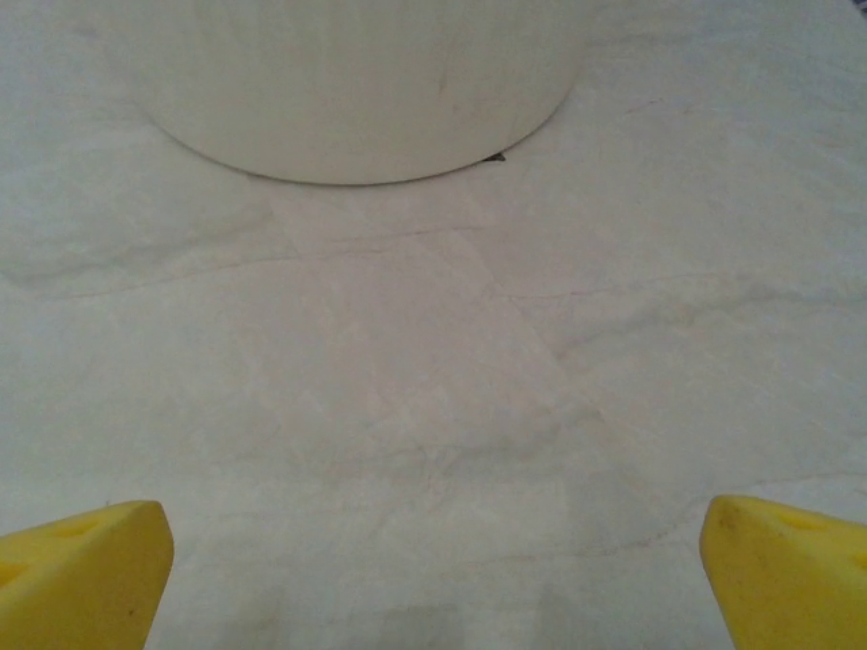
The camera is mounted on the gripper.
**Question:** State the lateral offset of the bin at (x=366, y=81) with respect to the gripper tips. In centimeters, please.
**Answer:** left 2.2 cm

**Question:** up or down in the picture so the gripper points at the bin at (x=366, y=81)
**Answer:** up

**Question:** How far off is the bin at (x=366, y=81) from whoever took this picture? In centimeters, please.
**Answer:** 17.0 cm

